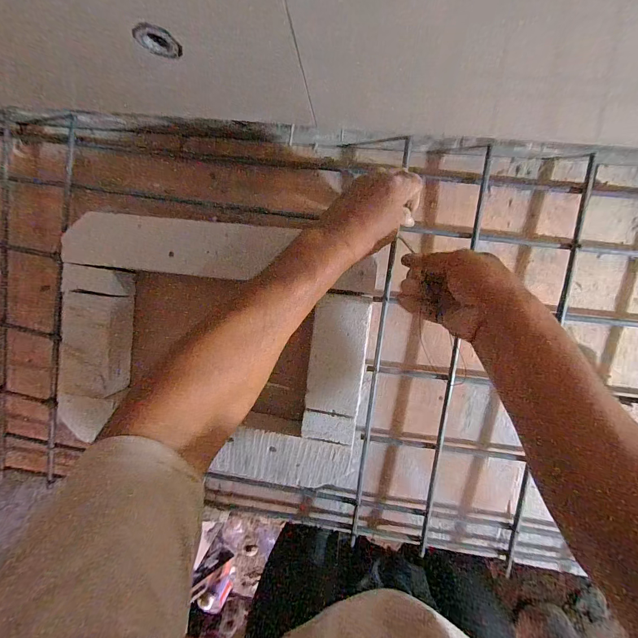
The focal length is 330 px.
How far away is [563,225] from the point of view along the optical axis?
0.447 m

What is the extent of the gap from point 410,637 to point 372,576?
340 millimetres

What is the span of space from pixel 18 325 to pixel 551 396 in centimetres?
74.9

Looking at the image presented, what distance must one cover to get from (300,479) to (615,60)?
700mm

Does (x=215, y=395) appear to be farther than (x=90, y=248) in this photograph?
No

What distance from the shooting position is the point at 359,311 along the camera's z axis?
0.423m

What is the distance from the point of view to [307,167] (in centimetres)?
48.7

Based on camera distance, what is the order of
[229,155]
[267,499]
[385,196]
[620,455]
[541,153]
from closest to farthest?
[620,455] → [385,196] → [541,153] → [229,155] → [267,499]

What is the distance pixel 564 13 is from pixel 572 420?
20.54 inches

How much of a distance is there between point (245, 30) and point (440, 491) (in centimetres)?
99.3

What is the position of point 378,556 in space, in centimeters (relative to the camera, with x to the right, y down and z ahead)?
(10.1, 40.8, 56.0)

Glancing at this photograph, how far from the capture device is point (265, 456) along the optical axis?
46.7 centimetres

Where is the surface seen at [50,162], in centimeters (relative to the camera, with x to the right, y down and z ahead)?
(-47.3, -27.5, 57.6)

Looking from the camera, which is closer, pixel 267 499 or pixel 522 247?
pixel 522 247

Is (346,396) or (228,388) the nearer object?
(228,388)

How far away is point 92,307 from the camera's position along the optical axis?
49.6cm

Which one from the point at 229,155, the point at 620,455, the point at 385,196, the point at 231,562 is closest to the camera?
the point at 620,455

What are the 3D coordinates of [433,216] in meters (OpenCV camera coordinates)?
(0.163, -0.146, 0.467)

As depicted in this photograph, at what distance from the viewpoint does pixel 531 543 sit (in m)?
0.491

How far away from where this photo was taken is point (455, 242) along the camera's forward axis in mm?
461

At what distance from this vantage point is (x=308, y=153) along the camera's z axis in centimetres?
48.4

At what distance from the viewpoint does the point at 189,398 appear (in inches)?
9.95

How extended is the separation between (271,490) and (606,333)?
1.814ft
